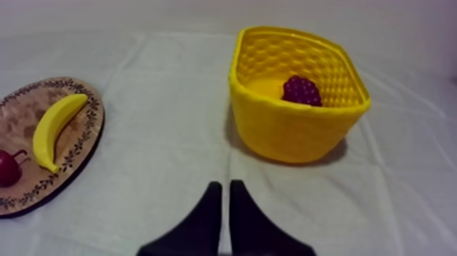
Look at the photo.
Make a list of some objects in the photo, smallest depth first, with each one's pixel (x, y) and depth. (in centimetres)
1. yellow banana: [55, 118]; 32.6 cm
2. brown plate: [21, 110]; 36.9 cm
3. purple berry: [296, 89]; 38.9 cm
4. yellow basket: [265, 57]; 45.0 cm

